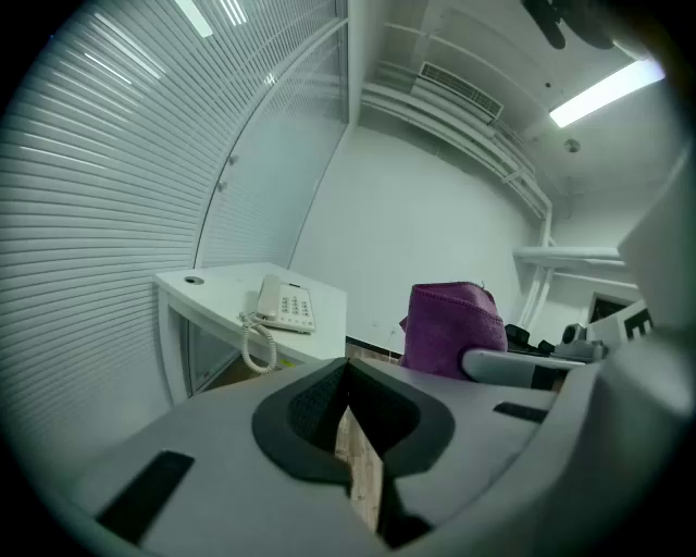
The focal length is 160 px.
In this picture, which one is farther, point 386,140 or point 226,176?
point 386,140

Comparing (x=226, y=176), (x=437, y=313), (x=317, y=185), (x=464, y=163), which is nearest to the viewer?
(x=437, y=313)

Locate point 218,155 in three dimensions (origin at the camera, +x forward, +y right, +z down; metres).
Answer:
(0.403, -0.444, -0.427)

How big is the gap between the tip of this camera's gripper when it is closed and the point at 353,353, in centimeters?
191.4

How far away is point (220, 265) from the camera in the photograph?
0.67 meters

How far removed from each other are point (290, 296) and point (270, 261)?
2.675 ft

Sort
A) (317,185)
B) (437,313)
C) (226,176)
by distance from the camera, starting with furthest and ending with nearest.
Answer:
(317,185) → (226,176) → (437,313)

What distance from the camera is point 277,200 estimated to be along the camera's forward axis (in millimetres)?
941

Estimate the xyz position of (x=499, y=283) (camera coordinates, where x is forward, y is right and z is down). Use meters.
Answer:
(1.803, 2.125, 0.075)

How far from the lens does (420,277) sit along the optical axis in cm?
175.9

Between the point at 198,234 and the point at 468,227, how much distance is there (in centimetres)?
244.0

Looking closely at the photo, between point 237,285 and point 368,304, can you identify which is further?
point 368,304

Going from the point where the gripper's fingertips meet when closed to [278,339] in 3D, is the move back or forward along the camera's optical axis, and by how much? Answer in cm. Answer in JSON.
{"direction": "forward", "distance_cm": 23.6}

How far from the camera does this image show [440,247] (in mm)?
1732

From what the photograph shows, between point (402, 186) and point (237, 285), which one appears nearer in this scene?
point (237, 285)

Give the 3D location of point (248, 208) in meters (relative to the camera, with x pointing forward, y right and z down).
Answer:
(0.708, -0.483, -0.344)

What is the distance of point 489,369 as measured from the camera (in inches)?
3.75

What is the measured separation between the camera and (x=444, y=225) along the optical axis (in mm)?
1709

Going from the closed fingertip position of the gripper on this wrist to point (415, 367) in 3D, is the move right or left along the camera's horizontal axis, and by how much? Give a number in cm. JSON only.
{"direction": "right", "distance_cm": 5.4}

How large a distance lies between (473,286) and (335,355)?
1.104 ft

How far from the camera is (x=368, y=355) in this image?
6.147ft

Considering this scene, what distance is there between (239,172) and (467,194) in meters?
2.36

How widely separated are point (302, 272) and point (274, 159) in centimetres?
108.9

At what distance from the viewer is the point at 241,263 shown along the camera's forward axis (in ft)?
2.72

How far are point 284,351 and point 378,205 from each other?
168.7 centimetres

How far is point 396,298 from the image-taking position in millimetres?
1776

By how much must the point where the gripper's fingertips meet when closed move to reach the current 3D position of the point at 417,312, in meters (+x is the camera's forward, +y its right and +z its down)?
(0.028, 0.054, -0.023)
